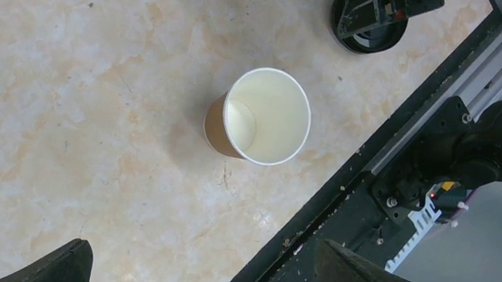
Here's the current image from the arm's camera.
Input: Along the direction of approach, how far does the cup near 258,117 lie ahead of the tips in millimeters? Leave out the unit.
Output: 275
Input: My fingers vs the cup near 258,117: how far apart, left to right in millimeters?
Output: right: 63
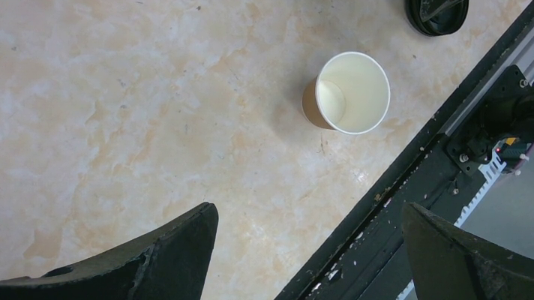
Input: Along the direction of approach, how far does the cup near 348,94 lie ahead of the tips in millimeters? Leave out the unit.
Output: 272
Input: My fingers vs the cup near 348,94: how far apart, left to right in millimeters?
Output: right: 52
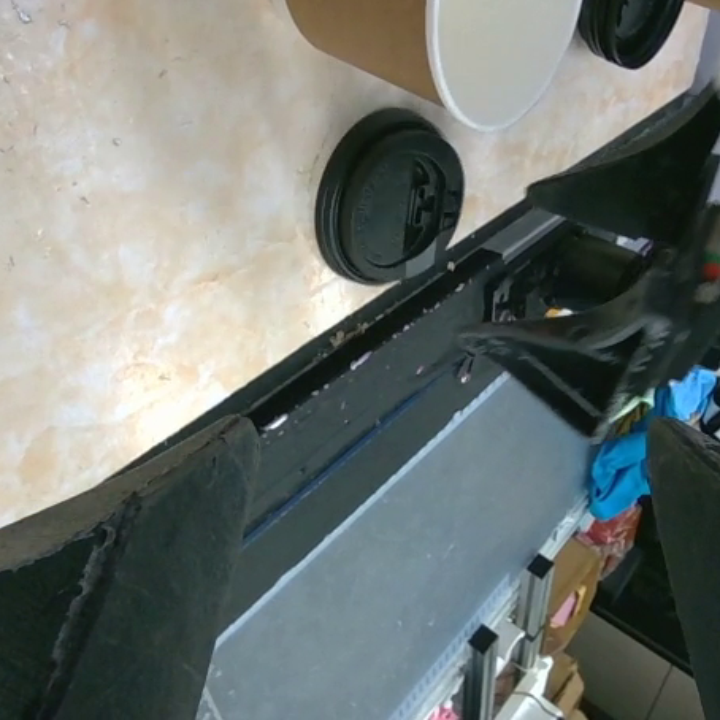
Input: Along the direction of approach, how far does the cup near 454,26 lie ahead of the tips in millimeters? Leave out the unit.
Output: 129
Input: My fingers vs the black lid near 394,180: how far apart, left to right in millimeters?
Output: left: 27
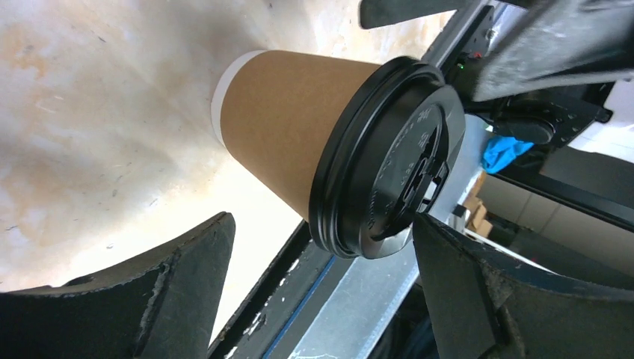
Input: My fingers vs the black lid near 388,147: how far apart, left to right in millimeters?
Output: right: 21
